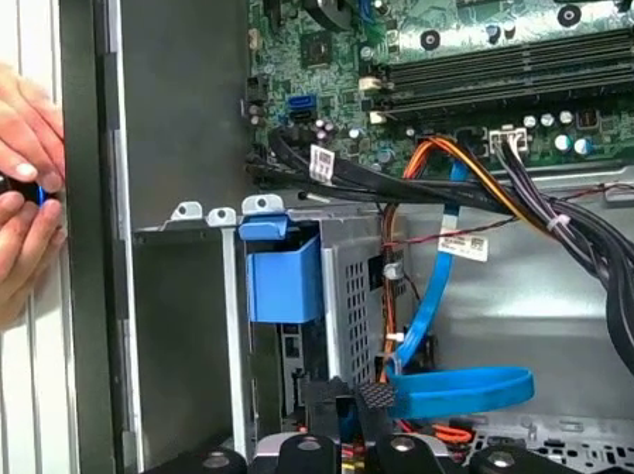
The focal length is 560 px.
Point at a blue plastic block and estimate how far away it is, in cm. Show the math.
Pixel: (283, 278)
Endpoints: (247, 283), (321, 279)
Apparent span = sqrt((321 - 247)**2 + (283 - 279)**2) = 74 px
Real span ~ 2.8 cm
Distance = focal length * real span / apparent span = 560 * 2.8 / 74 = 21.2 cm
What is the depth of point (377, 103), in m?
0.328
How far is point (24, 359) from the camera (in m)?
0.479
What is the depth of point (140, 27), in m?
0.246
